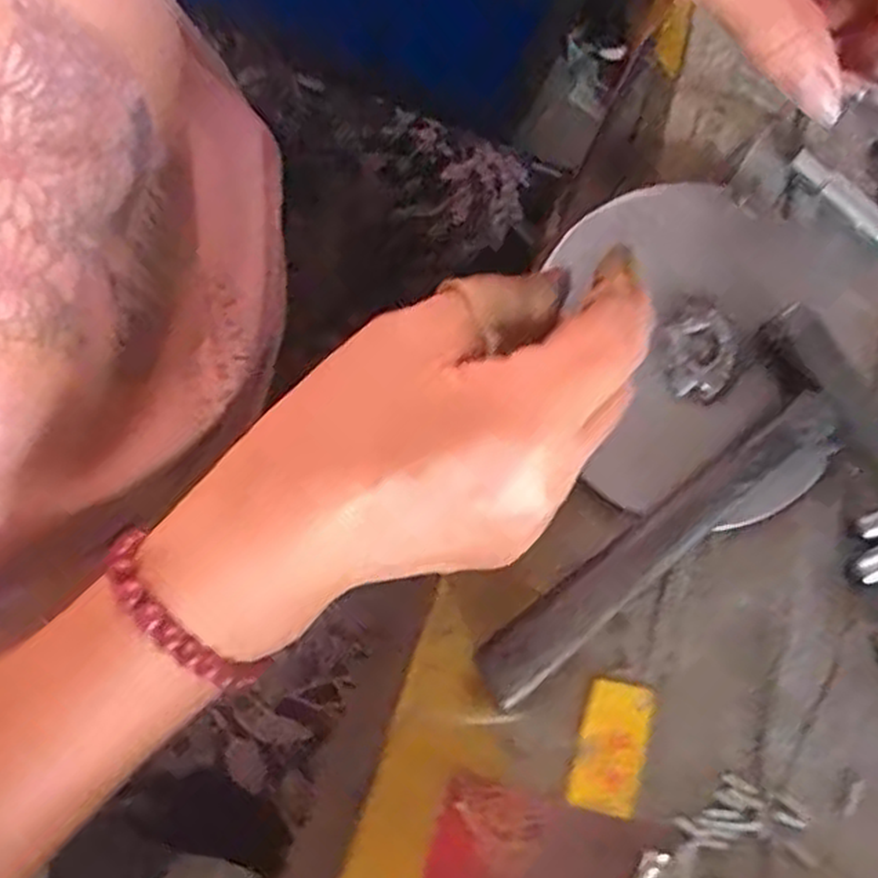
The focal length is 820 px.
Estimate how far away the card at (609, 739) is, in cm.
29.4
